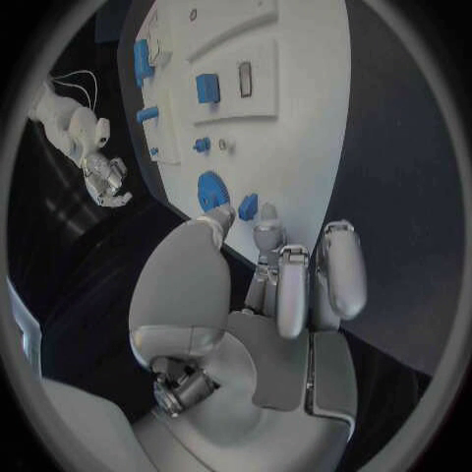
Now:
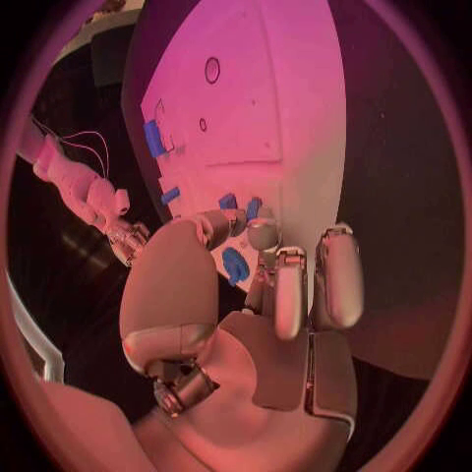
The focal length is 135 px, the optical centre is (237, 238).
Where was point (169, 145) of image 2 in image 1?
[155, 51]
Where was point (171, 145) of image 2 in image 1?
[157, 50]
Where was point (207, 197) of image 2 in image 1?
[187, 101]
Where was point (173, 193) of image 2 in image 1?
[151, 111]
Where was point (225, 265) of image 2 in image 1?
[200, 194]
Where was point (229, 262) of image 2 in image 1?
[204, 187]
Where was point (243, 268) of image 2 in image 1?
[220, 194]
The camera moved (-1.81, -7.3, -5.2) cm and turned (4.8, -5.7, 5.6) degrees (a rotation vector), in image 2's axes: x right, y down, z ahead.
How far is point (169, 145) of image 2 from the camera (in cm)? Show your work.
Match in image 1: (155, 51)
Lens distortion: too large to triangulate
Depth by eye: about 17.6 cm
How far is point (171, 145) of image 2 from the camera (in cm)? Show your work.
Match in image 1: (157, 50)
Lens distortion: too large to triangulate
Depth by eye: about 17.1 cm
